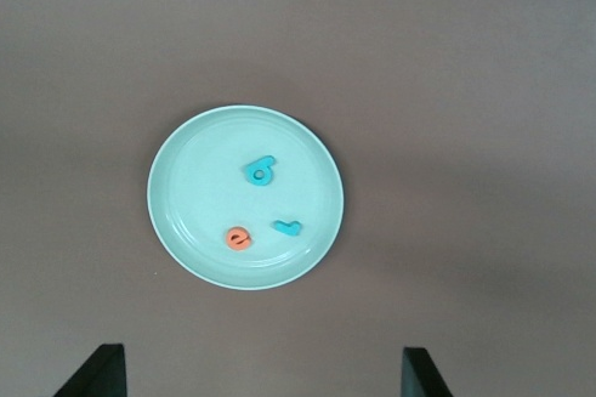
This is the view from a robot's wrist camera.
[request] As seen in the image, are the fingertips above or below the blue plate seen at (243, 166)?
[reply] below
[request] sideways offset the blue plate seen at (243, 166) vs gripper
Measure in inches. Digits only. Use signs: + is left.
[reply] 1.7
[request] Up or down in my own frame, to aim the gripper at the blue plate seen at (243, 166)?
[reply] up
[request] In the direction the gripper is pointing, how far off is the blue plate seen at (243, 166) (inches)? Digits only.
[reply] 12.9
